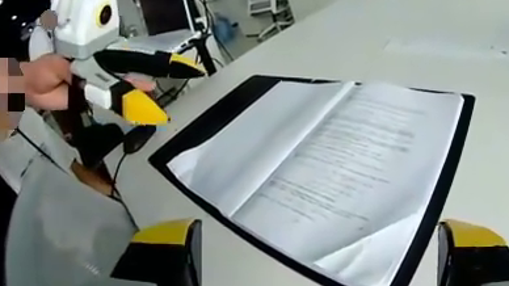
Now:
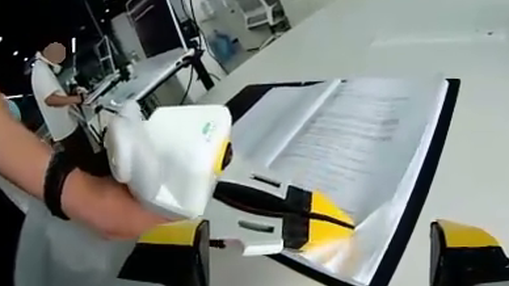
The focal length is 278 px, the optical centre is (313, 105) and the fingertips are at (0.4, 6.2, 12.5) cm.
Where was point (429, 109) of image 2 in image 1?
[445, 125]
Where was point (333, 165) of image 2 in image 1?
[348, 171]
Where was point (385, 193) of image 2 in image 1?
[402, 204]
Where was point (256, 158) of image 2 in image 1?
[264, 154]
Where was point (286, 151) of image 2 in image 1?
[297, 151]
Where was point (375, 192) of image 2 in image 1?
[392, 202]
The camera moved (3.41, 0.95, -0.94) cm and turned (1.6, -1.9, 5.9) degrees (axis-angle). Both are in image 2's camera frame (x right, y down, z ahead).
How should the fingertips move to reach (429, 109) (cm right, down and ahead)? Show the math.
In image 1: (445, 125)
Lens distortion: too large to triangulate
Depth ~ 32.9 cm
Right of the camera ~ 14.6 cm
Down from the camera ~ 0.5 cm
From the fingertips = (right, down, depth) - fingertips = (14.6, 0.5, 32.9) - (0.4, 6.2, 12.5) = (14.2, -5.7, 20.4) cm
Would the fingertips close on that exact spot? no
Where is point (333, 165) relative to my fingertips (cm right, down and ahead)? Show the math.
In image 1: (348, 171)
Lens distortion: small
With the camera's turn undone = (348, 171) rotated by (-1.6, 1.9, -5.9) degrees = (365, 175)
Shift in x = 365 - 333 = 32 px
Pixels from centre = 365 - 313 = 52 px
Depth = (focal length * move right - pixels from centre * move ahead) / shift = (278 * 3.41 - 52 * (-0.94)) / 32 = (947.98 - (-48.88)) / 32 = 996.86 / 32 = 31.2 cm
Right of the camera ~ 2.3 cm
Down from the camera ~ 6.9 cm
From the fingertips = (right, down, depth) - fingertips = (2.3, 6.9, 31.2) - (0.4, 6.2, 12.5) = (1.9, 0.7, 18.7) cm
Would the fingertips close on that exact spot? no
